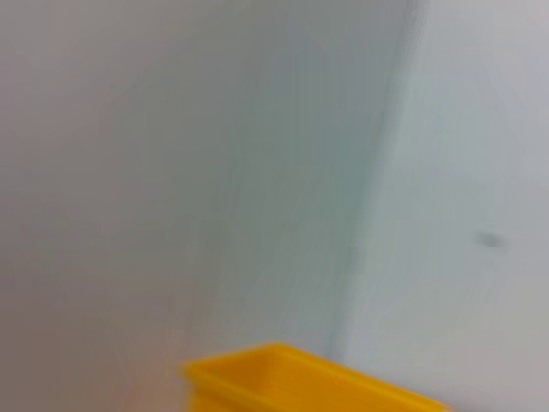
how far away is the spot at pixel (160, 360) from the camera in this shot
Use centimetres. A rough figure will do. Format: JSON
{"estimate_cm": 53}
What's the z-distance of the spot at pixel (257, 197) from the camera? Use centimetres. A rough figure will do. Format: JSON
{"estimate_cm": 61}
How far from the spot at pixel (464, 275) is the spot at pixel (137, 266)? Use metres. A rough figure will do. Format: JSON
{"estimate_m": 0.55}
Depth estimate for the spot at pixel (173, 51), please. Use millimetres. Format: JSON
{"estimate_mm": 449}
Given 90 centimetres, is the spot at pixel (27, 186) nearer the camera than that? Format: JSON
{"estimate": true}
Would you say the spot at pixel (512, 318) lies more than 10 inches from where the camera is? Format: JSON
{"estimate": true}
